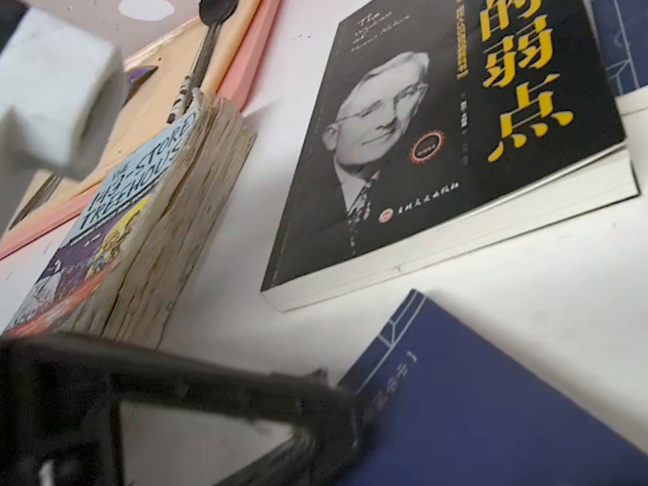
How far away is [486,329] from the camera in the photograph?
0.466ft

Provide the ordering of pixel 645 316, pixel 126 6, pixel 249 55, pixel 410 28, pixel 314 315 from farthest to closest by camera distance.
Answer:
pixel 126 6
pixel 249 55
pixel 410 28
pixel 314 315
pixel 645 316

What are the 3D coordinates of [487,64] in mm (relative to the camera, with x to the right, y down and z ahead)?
(61, -61, 193)

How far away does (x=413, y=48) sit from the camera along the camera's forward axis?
242 millimetres

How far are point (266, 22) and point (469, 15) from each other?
23.5 centimetres

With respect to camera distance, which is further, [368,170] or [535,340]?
[368,170]

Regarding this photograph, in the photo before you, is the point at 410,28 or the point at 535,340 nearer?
the point at 535,340

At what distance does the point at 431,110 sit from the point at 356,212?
0.046m

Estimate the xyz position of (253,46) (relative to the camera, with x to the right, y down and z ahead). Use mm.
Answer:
(-47, -130, 397)

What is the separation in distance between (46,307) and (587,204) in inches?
9.76

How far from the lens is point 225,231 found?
0.273 m

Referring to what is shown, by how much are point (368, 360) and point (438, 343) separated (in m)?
0.023

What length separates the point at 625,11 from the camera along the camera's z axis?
0.564 feet

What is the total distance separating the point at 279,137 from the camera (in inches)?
11.32

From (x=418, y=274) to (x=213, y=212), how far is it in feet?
0.471

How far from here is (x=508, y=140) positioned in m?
0.159

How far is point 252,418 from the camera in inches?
4.97

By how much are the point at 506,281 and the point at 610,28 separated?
94 mm

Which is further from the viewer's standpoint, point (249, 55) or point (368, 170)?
point (249, 55)

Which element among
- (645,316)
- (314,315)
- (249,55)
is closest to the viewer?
(645,316)

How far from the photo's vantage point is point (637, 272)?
0.121 metres

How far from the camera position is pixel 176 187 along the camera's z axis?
274 millimetres

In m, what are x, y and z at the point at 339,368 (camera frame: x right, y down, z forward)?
(0.006, 0.036, 0.166)
